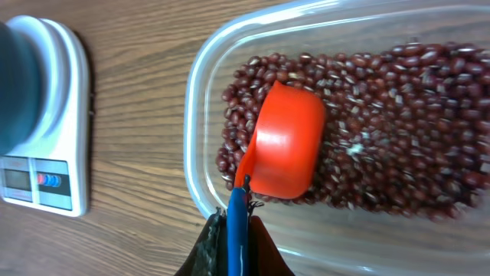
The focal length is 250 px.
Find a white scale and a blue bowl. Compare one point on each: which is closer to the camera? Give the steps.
White scale: at (43, 167), depth ≈ 27.9 cm
Blue bowl: at (19, 68), depth ≈ 22.5 cm
Depths: 22.5 < 27.9
Answer: blue bowl
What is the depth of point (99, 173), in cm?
27.1
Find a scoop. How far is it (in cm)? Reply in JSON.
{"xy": [285, 173], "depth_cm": 13.2}
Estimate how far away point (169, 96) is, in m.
0.23
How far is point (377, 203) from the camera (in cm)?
14.1
